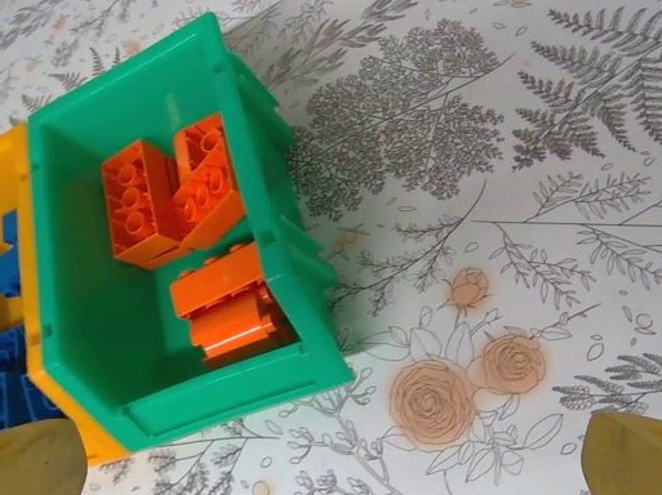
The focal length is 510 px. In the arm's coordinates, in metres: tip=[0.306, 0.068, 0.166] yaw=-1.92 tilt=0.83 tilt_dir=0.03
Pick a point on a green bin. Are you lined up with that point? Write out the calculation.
Green bin: pixel (60, 275)
Spot straight below the gripper: (457, 423)
Error right in the picture ≈ -0.162 m
Error up in the picture ≈ 0.069 m
Picture right, in the arm's axes = (cos(yaw), sin(yaw)) = (cos(-1.92), sin(-1.92)) = (-0.342, -0.940)
Picture up, in the arm's axes = (-sin(yaw), cos(yaw)) = (0.940, -0.342)
Move = error right · picture right + error up · picture up = -0.162 · (-0.342, -0.940) + 0.069 · (0.940, -0.342) = (0.120, 0.129) m
New position = tip + move = (0.306, 0.068) + (0.120, 0.129) = (0.426, 0.197) m
Distance to move = √(0.120² + 0.129²) = 0.176 m
Lined up (within 0.02 m)? 0.176 ≥ 0.02, so no
